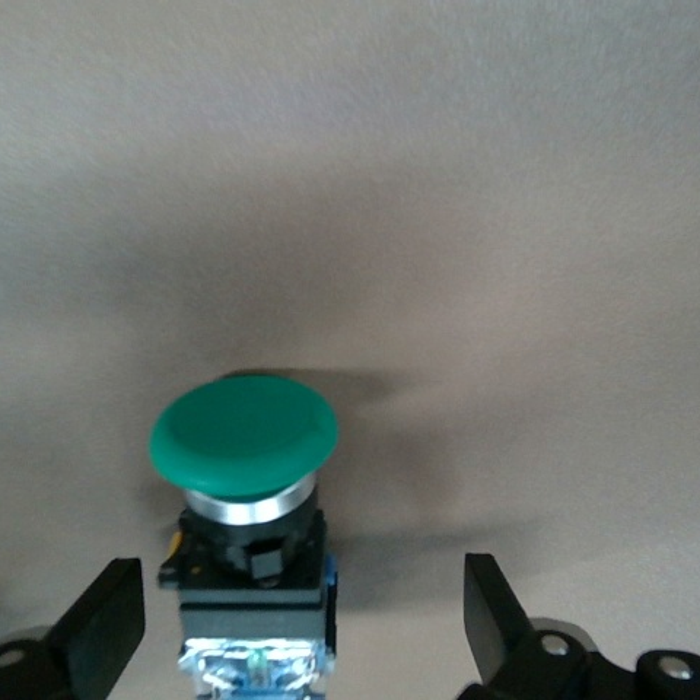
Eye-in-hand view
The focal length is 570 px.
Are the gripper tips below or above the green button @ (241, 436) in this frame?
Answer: below
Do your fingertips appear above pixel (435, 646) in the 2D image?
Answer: yes
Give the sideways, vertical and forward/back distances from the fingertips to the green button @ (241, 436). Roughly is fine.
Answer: 0 inches left / 2 inches up / 2 inches back
